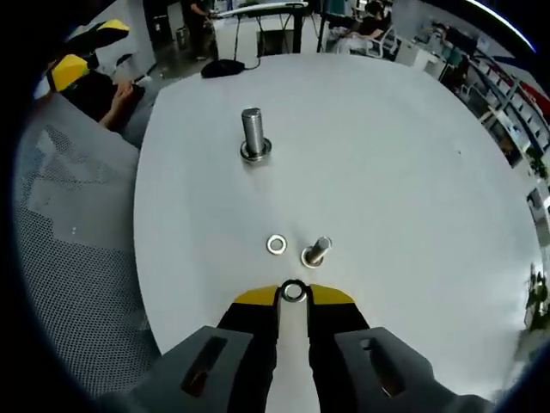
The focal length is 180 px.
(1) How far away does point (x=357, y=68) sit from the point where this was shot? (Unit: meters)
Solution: 0.385
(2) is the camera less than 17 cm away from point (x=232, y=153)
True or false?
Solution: false
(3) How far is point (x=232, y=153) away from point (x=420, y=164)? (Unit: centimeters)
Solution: 27.7
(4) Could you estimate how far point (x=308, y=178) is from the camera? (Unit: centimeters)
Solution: 20.2
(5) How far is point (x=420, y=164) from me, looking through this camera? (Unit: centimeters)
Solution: 22.4
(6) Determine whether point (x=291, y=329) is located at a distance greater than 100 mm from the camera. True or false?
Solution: true
